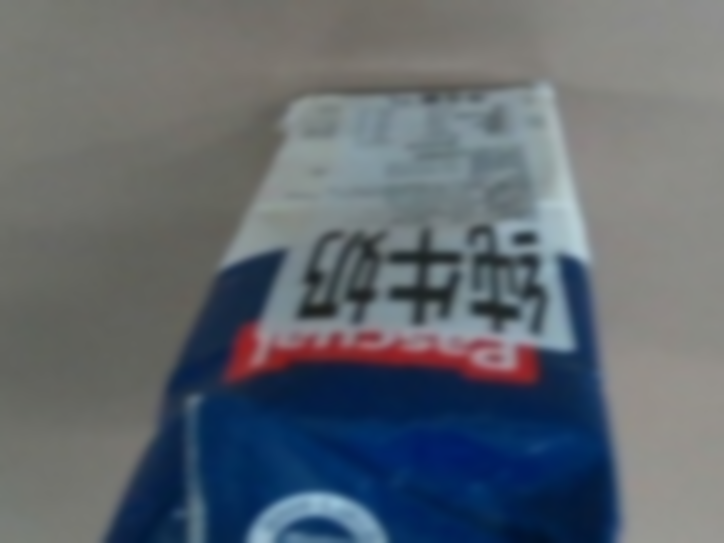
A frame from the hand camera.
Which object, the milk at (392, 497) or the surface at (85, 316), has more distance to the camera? the surface at (85, 316)
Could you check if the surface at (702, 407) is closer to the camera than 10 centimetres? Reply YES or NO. NO
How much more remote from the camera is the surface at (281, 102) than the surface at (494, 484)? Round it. 16 centimetres
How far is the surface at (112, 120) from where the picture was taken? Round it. 29 centimetres
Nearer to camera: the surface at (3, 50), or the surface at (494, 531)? the surface at (494, 531)
